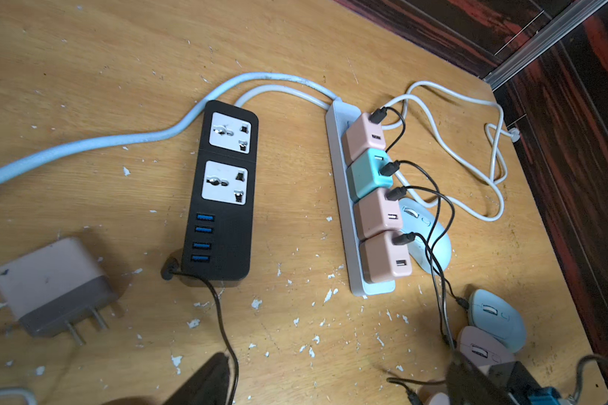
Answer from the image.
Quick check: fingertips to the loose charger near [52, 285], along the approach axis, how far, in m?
0.059m forward.
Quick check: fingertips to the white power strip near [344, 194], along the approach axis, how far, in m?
0.206m forward.
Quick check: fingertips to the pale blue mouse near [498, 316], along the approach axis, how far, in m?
0.185m forward.
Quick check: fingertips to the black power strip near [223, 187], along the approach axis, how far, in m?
0.142m forward.
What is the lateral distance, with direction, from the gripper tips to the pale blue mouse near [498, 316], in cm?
It's 22.1cm right.
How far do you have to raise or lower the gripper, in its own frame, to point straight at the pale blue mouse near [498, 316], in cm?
It's 17.1cm down.
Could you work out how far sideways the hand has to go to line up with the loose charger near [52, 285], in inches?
Just about 6.7in left.
